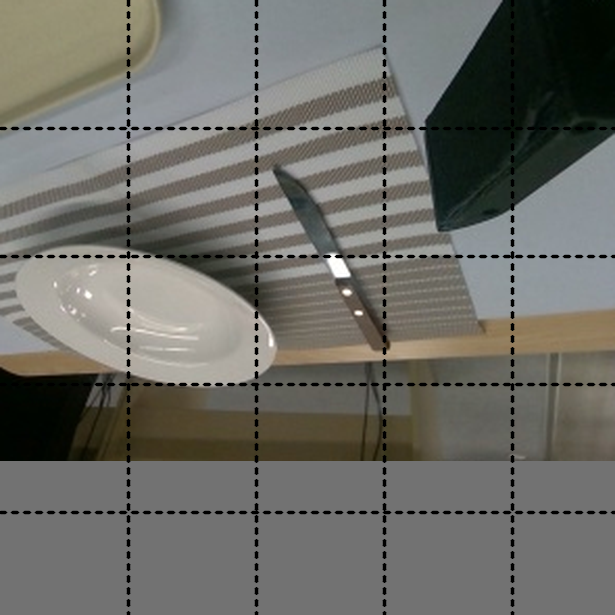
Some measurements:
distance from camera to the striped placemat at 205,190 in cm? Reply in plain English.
The striped placemat at 205,190 sits 27.9 cm from the camera.
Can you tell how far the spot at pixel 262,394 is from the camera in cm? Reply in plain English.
Looking through the camera, the spot at pixel 262,394 is about 247.0 cm away.
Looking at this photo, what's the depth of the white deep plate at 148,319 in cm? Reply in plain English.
The camera is separated from the white deep plate at 148,319 by 40.2 cm.
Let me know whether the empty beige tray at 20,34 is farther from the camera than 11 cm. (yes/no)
Yes.
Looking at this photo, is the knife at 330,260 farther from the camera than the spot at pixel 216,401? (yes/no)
No.
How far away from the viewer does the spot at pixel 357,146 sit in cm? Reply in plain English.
Relative to the camera, the spot at pixel 357,146 sits at a depth of 24.3 cm.
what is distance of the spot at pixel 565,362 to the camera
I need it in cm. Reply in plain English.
The z-distance from the camera to the spot at pixel 565,362 is 175.2 cm.
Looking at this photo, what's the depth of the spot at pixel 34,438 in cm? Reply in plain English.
From where the picture was taken, the spot at pixel 34,438 is about 133.0 cm away.
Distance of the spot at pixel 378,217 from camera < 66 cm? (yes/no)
Yes.
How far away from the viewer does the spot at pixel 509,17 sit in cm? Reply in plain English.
From the viewpoint of this photo, the spot at pixel 509,17 is 6.7 cm away.
